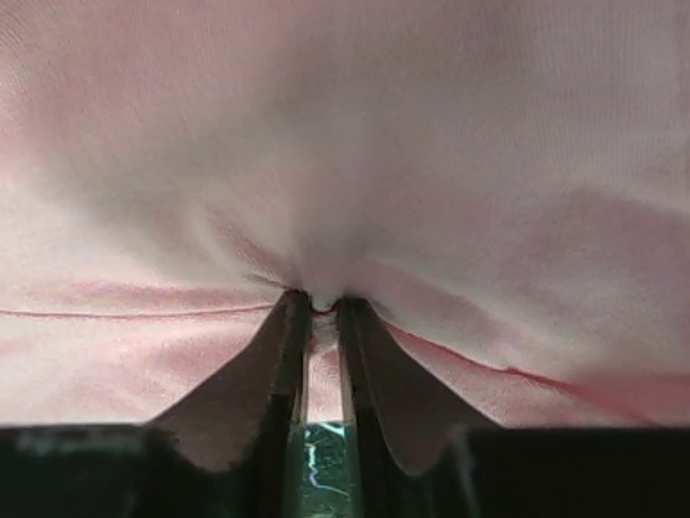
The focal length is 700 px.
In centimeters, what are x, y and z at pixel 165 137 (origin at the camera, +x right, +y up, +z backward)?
(-2.9, 2.0, -11.3)

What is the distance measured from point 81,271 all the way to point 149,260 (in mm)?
15

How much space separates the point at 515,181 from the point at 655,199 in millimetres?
23

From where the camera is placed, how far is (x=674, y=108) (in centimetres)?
10.1

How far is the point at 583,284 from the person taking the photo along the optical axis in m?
0.124

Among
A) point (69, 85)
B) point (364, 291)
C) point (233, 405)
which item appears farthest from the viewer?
point (364, 291)

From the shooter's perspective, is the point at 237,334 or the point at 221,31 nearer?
the point at 221,31

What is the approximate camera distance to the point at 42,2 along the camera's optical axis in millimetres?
102

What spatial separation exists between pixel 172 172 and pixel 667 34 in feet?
0.258

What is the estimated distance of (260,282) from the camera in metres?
0.138

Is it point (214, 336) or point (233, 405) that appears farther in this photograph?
point (214, 336)

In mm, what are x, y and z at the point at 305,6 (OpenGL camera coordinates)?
(-6, 36, -98)

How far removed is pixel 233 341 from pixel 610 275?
0.077 meters

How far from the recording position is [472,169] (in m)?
0.112

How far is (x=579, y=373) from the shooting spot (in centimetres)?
14.4

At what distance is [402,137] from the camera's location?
4.36 inches

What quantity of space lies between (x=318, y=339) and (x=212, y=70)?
65 mm

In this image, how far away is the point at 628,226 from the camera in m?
0.117

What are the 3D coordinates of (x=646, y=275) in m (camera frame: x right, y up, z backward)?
(0.052, -0.003, -0.122)

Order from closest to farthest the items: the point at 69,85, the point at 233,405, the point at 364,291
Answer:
the point at 233,405 < the point at 69,85 < the point at 364,291

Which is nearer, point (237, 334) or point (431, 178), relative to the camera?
point (431, 178)

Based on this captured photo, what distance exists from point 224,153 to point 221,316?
0.043m

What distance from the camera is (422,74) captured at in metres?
0.103
